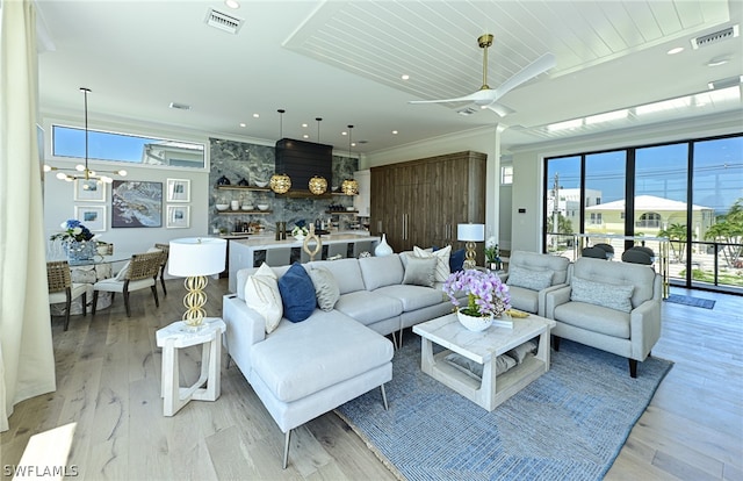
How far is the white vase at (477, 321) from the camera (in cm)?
263.9
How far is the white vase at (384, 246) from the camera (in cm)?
448.8
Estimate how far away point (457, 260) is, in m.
4.449
